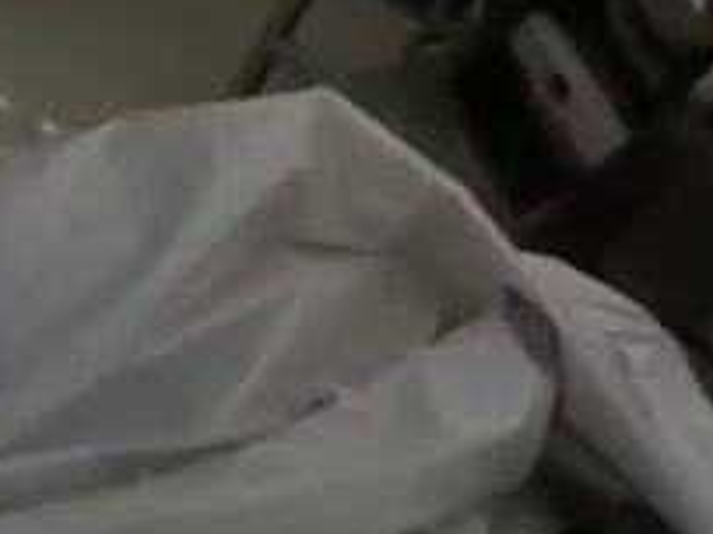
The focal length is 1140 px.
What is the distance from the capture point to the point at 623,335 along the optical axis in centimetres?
9.8

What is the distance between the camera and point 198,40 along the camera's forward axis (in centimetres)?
359.1

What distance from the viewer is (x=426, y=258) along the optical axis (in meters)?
0.098

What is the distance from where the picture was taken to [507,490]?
74 mm

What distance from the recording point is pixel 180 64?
3393 mm

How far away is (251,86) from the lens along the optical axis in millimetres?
3000

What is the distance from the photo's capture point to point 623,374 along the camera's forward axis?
0.091m
